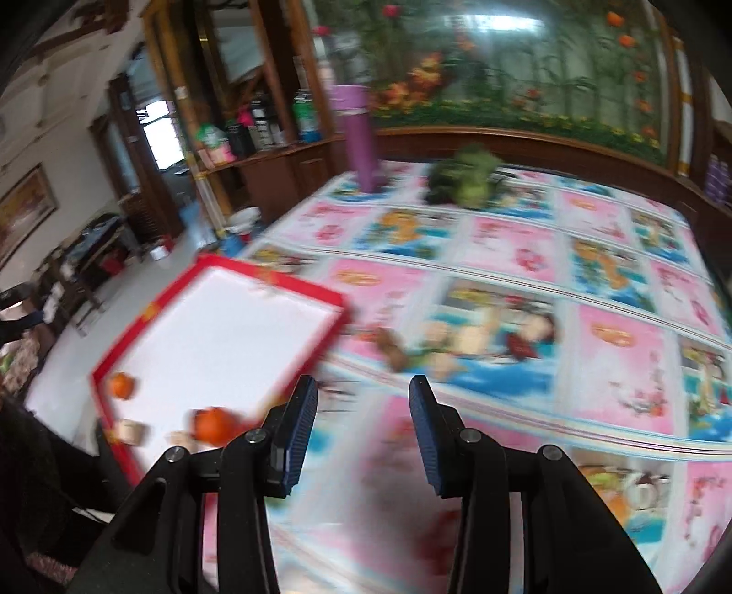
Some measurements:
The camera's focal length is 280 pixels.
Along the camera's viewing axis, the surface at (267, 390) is 227 mm out.
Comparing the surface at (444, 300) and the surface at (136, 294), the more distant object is the surface at (136, 294).
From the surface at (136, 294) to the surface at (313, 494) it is 2941 mm.
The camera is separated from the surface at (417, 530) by 132 mm.
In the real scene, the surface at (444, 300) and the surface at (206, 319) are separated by 276 mm, point to point.
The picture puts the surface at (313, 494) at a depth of 161 mm.
